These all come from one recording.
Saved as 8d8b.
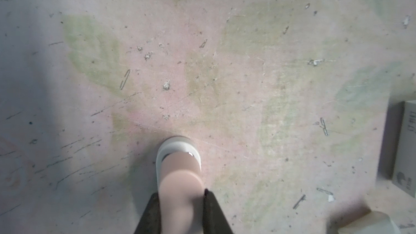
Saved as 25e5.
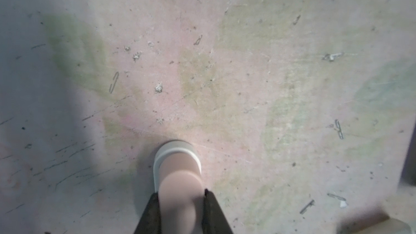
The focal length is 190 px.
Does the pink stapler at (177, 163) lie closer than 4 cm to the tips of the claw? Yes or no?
yes

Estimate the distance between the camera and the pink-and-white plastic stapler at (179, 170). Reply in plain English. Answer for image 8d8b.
From the look of it, the pink-and-white plastic stapler at (179, 170) is 8.5 cm from the camera.

